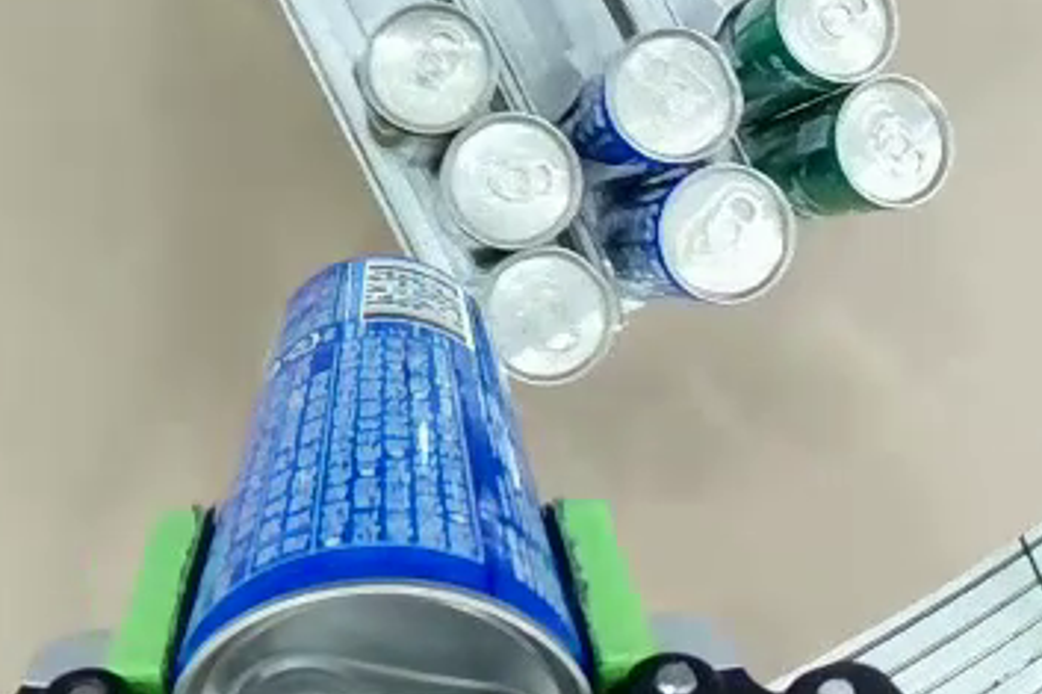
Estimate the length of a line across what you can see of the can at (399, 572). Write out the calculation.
True size: about 4.6 cm
Edges: (199, 567), (562, 577)
Apparent size = sqrt((562 - 199)^2 + (577 - 567)^2) = 363 px
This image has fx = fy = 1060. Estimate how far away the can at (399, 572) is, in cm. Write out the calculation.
Depth = focal length * true size / apparent size = 1060 * 4.6 / 363 = 13.4 cm
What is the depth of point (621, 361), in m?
0.518
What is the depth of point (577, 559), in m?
0.140
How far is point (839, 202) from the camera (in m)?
0.405
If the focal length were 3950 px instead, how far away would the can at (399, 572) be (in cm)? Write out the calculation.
Depth = focal length * true size / apparent size = 3950 * 4.6 / 363 = 50.1 cm
